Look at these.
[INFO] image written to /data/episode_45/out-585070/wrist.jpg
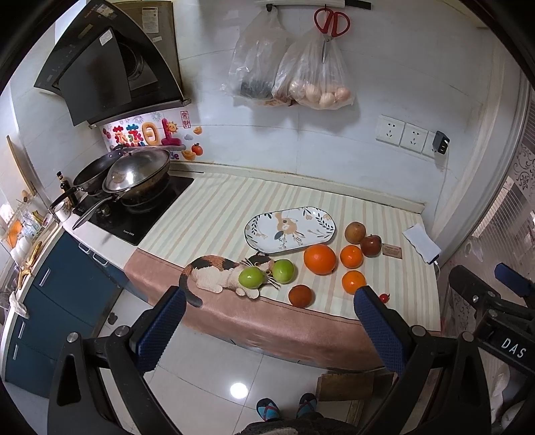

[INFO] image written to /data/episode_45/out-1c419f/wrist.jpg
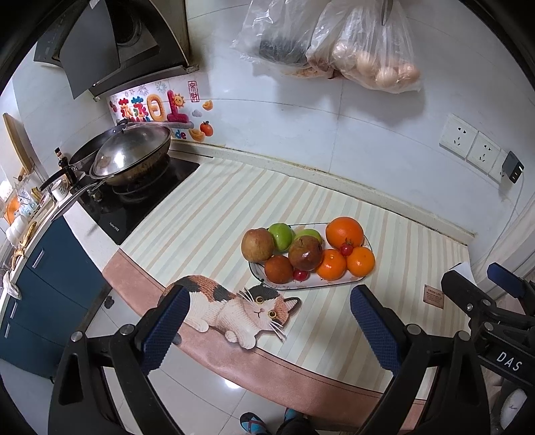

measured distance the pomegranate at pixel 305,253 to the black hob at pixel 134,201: 585 mm.
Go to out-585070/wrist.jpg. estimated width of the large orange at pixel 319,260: 88 mm.
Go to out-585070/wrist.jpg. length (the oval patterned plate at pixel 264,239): 283 mm.
